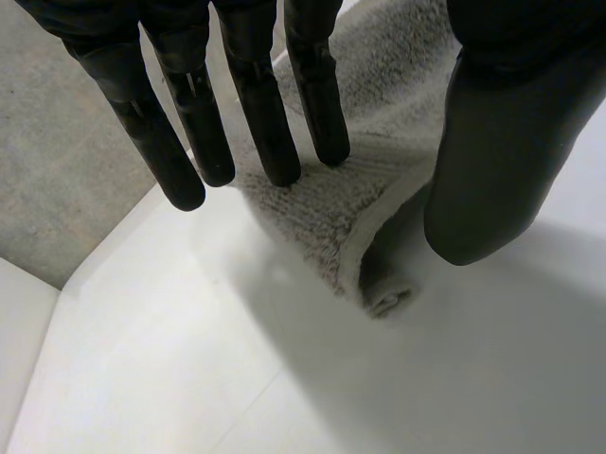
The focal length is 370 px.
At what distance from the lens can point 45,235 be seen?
0.567 m

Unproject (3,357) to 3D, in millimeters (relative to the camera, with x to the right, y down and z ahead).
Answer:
(-329, 140, 404)

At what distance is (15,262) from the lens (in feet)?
1.835

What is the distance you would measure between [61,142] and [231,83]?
27.5 centimetres

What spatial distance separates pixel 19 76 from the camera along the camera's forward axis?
0.503 m

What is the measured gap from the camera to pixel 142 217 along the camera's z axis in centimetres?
52.3

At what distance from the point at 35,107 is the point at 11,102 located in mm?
27

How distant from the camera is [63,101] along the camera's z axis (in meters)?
0.532

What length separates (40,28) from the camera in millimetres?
500

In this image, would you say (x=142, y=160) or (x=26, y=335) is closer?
(x=26, y=335)

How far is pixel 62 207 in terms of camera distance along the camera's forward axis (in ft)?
1.856

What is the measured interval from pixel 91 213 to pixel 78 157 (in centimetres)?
8.8

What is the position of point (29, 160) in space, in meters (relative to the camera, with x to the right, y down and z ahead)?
(-0.397, -0.101, 0.533)

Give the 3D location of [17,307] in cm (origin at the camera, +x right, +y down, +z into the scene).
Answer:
(-37.4, 10.2, 48.0)

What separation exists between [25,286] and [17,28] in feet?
1.148

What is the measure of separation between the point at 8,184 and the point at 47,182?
47 millimetres

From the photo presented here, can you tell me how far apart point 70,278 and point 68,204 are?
0.115 meters

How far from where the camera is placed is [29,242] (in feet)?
1.837

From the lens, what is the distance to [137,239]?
0.469m
